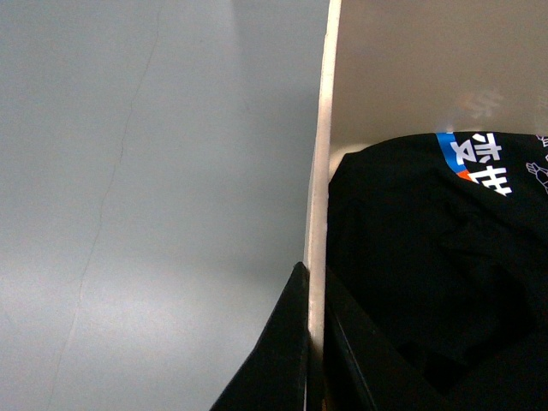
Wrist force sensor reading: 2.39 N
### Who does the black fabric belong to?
The photo doesn't show who owns the black fabric, so I can't tell.

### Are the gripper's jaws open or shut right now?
They look closed or nearly closed.

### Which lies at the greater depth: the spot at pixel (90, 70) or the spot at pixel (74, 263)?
spot at pixel (90, 70)

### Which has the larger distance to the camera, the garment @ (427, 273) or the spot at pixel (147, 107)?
spot at pixel (147, 107)

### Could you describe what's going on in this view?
A thin, pale upright edge runs down the middle of the view, with dark gripper tips on either side of it at the bottom. To the right is a crumpled black cloth with white characters and a bit of blue and orange, while a plain grey surface with a faint crack-like line fills the left.

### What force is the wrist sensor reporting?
The wrist sensor is reporting 2.39 N.

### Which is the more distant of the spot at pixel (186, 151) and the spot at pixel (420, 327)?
spot at pixel (186, 151)

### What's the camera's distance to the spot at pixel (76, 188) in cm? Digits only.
35.3

